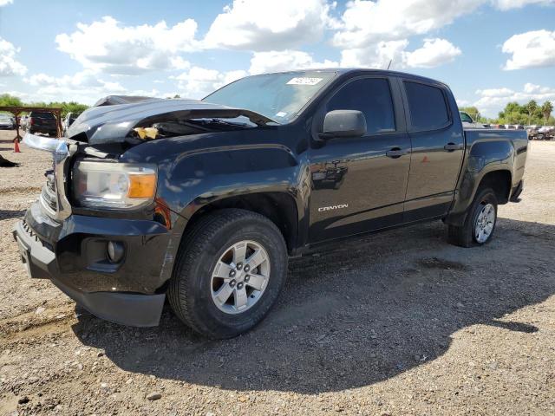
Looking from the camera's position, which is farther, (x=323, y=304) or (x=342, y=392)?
(x=323, y=304)

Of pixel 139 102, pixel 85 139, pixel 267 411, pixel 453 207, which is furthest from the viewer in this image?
pixel 453 207

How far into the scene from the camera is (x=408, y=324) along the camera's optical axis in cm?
338

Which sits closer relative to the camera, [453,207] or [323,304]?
[323,304]

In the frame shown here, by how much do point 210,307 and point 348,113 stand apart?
167cm

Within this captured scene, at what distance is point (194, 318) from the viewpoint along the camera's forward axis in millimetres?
2812

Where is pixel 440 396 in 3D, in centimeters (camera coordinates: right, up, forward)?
(92, -106, 252)

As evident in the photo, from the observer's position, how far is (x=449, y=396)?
8.28ft

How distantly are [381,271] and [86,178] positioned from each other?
2948mm

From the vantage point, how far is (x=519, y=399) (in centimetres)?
251

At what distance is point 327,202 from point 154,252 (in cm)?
148

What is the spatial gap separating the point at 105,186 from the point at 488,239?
4.83 m

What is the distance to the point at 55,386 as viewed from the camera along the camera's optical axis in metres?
2.51

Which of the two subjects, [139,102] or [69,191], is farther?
[139,102]

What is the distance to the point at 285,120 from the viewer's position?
3383 millimetres

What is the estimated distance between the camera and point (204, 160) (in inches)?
107

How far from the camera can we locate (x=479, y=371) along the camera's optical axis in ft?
9.11

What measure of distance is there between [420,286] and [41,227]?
3.15 m

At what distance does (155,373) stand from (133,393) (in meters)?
0.22

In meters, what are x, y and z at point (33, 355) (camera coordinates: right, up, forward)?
(-1.51, -0.91, 2.78)

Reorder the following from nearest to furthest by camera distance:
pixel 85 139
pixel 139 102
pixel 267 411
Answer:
pixel 267 411
pixel 85 139
pixel 139 102

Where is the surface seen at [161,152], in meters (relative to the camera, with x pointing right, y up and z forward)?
(-0.67, 0.32, 2.60)

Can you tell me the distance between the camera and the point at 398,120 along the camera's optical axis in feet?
13.6
